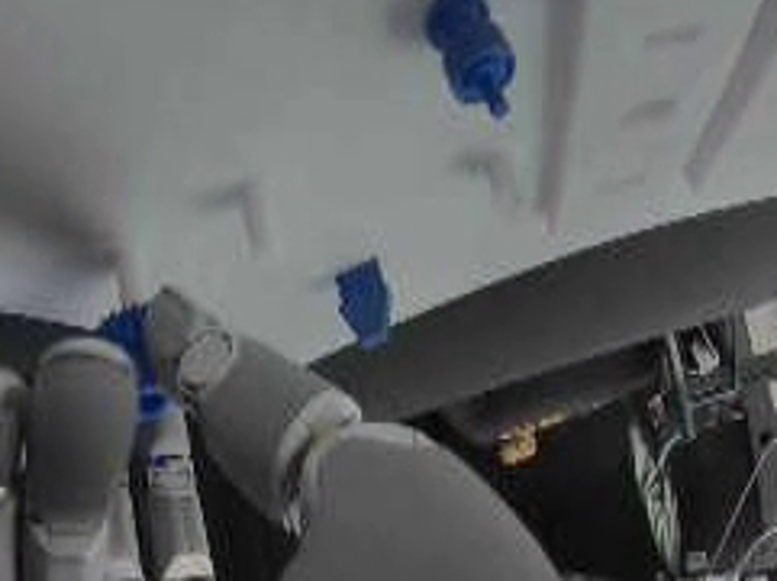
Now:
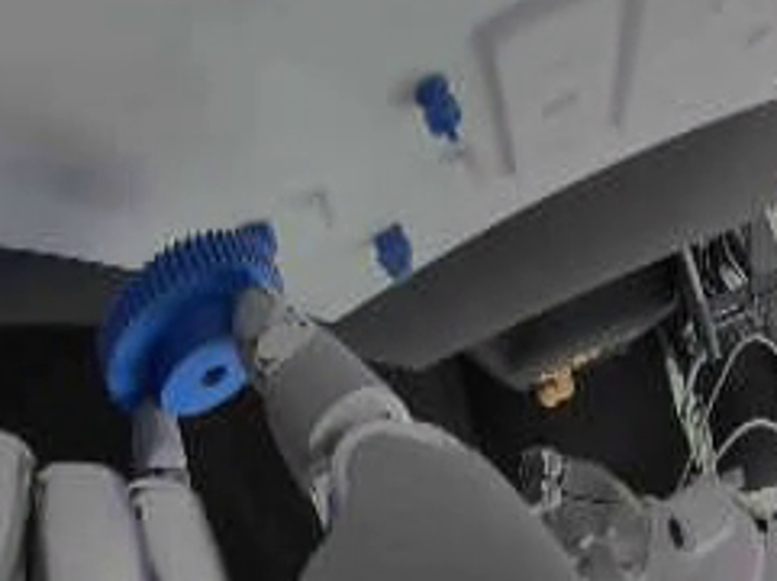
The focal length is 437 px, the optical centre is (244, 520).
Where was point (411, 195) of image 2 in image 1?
[398, 217]
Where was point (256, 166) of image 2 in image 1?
[114, 126]
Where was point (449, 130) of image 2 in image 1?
[492, 94]
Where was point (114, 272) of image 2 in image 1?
out of view
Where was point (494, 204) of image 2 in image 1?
[509, 252]
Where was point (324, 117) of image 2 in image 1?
[244, 31]
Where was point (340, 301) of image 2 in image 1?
[286, 355]
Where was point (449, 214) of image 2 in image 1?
[448, 256]
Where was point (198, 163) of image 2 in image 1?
out of view
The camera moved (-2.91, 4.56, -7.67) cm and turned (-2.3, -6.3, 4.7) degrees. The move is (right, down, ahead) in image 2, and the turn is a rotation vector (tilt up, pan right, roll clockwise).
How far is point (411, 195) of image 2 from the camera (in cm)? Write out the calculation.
In image 1: (398, 217)
Lens distortion: too large to triangulate
Depth by eye ~ 19.7 cm
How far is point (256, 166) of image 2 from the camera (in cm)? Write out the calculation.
In image 1: (114, 126)
Lens distortion: too large to triangulate
Depth by eye ~ 15.2 cm
